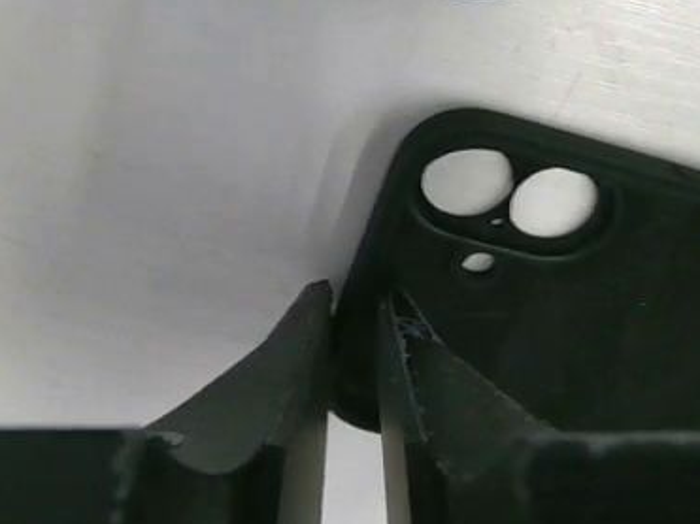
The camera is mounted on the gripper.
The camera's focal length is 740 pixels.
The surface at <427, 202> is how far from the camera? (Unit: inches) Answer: Around 5.3 inches.
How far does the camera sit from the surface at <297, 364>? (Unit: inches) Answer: Somewhere near 4.0 inches.
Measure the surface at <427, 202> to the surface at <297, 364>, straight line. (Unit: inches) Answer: It comes to 1.9 inches.
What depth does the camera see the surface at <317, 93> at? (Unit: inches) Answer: 4.9 inches, roughly.
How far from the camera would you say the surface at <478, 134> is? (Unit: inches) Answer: It's about 4.9 inches away.
